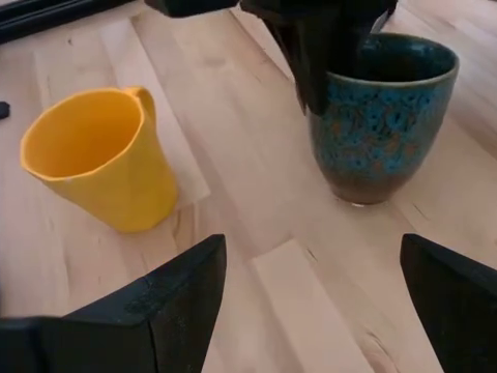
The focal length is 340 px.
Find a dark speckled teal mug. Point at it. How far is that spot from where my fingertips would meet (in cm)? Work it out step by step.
Where the fingertips would meet: at (318, 246), depth ≈ 10.9 cm
Dark speckled teal mug: at (375, 130), depth ≈ 21.1 cm
Forward = object depth - fingertip depth = 21.1 - 10.9 = 10.2 cm
Right of the fingertips ≈ 4.6 cm
Down from the fingertips ≈ -5.6 cm
Distance = √(forward² + right² + down²) = √(10.2² + 4.6² + (-5.6)²) = 12.5 cm
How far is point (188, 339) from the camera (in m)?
0.075
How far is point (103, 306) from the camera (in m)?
0.061
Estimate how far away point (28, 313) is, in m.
0.267
